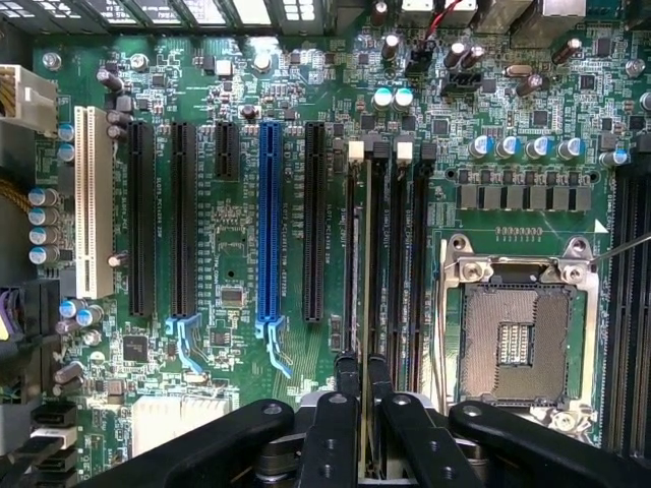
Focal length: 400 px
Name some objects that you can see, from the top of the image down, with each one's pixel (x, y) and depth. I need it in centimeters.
1. cylindrical capacitor: [391, 44]; 17.2 cm
2. cylindrical capacitor: [457, 51]; 17.1 cm
3. cylindrical capacitor: [563, 55]; 17.5 cm
4. cylindrical capacitor: [474, 55]; 17.2 cm
5. cylindrical capacitor: [110, 80]; 17.9 cm
6. cylindrical capacitor: [533, 82]; 17.2 cm
7. white plastic connector: [28, 100]; 16.9 cm
8. cylindrical capacitor: [381, 101]; 17.7 cm
9. black expansion slot: [140, 140]; 18.1 cm
10. cylindrical capacitor: [507, 147]; 17.6 cm
11. white expansion slot: [94, 148]; 17.5 cm
12. cylindrical capacitor: [537, 148]; 17.6 cm
13. cylindrical capacitor: [569, 149]; 17.6 cm
14. black expansion slot: [183, 157]; 18.4 cm
15. black expansion slot: [315, 175]; 18.3 cm
16. cylindrical capacitor: [37, 196]; 18.3 cm
17. cylindrical capacitor: [44, 216]; 18.4 cm
18. cylindrical capacitor: [40, 236]; 18.4 cm
19. cylindrical capacitor: [39, 255]; 18.4 cm
20. cylindrical capacitor: [72, 370]; 19.0 cm

